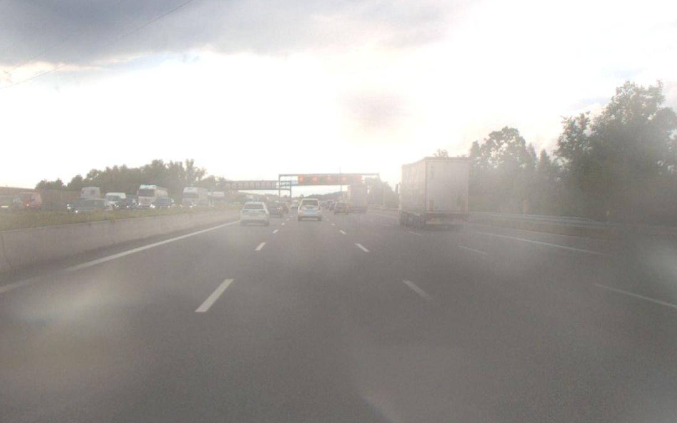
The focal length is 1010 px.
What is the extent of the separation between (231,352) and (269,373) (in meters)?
1.24

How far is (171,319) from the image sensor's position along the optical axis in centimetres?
1311

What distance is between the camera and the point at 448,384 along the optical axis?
849 cm

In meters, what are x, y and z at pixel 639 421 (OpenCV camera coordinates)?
(2.14, 1.42, 7.20)

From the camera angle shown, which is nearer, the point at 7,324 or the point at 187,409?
the point at 187,409

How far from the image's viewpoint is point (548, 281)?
19.9 metres

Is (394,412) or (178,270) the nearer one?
(394,412)

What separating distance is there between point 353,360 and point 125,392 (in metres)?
2.50

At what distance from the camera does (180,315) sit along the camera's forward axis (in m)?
13.4

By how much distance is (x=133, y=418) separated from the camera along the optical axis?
23.4 feet

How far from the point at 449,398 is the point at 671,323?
6.45 m

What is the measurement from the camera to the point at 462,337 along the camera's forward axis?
11.5m

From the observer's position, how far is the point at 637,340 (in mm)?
11454

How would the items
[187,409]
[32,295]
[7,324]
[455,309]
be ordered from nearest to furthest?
1. [187,409]
2. [7,324]
3. [455,309]
4. [32,295]

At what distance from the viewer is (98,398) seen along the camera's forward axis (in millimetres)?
7769

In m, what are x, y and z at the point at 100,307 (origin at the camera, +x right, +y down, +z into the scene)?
(-3.39, 1.31, 14.35)

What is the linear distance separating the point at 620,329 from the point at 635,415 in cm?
512

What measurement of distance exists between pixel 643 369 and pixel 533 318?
4.04m

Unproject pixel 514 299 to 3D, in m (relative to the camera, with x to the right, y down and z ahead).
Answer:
(2.80, 1.34, 16.13)

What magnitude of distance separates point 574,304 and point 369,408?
8737 mm

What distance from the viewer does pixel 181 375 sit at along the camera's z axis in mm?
8838

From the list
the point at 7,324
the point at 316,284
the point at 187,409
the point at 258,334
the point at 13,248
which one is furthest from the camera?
the point at 13,248

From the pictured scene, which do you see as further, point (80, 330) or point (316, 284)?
point (316, 284)
